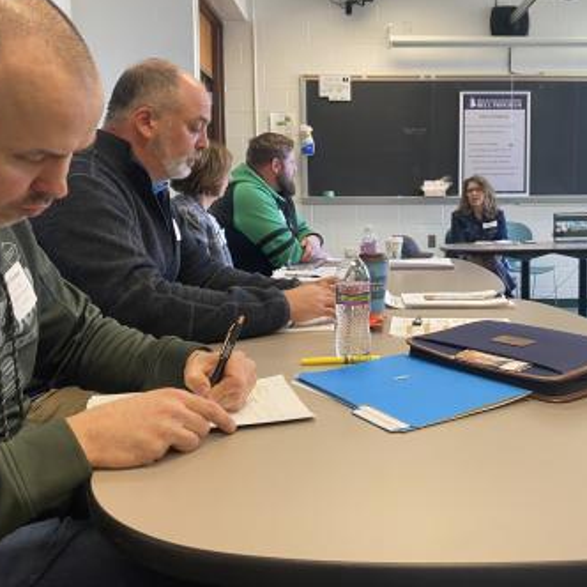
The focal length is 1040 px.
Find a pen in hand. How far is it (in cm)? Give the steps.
Location: (227, 349)
Edge pixels: (213, 384), (241, 315)
Size in the image = √((241 - 213)² + (384 - 315)²) = 74 px
Real size ≈ 10.3 cm
Distance = focal length × real size / size in the image = 1040 × 10.3 / 74 = 144.8 cm
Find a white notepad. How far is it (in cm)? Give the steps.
Location: (255, 407)
Edge pixels: (89, 400), (312, 412)
Size in the image = √((312 - 89)² + (412 - 400)²) = 223 px
Real size ≈ 28.4 cm
Distance = focal length × real size / size in the image = 1040 × 28.4 / 223 = 132.4 cm
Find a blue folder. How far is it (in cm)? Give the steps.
Location: (411, 391)
Edge pixels: (299, 381), (524, 396)
Size in the image = √((524 - 299)² + (396 - 381)²) = 225 px
Real size ≈ 29.3 cm
Distance = focal length × real size / size in the image = 1040 × 29.3 / 225 = 135.4 cm
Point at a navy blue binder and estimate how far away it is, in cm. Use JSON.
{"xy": [536, 358], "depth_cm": 140.9}
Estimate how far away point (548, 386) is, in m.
1.325
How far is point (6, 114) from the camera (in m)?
1.136
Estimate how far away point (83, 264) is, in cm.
166.7
